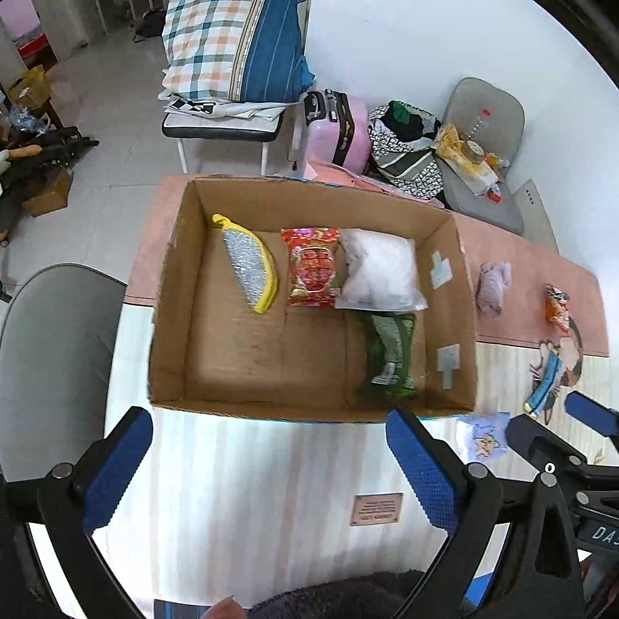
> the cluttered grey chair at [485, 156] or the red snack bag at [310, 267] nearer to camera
It looks like the red snack bag is nearer.
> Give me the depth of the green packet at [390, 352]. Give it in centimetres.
Roughly 32.2 cm.
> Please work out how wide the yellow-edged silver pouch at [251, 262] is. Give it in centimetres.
Best guess: 4.8 cm.
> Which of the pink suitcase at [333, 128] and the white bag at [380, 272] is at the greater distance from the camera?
The pink suitcase, I'd say.
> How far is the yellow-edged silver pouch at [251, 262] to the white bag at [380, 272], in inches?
Around 6.2 in.
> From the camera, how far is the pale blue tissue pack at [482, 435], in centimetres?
About 31.6 cm.
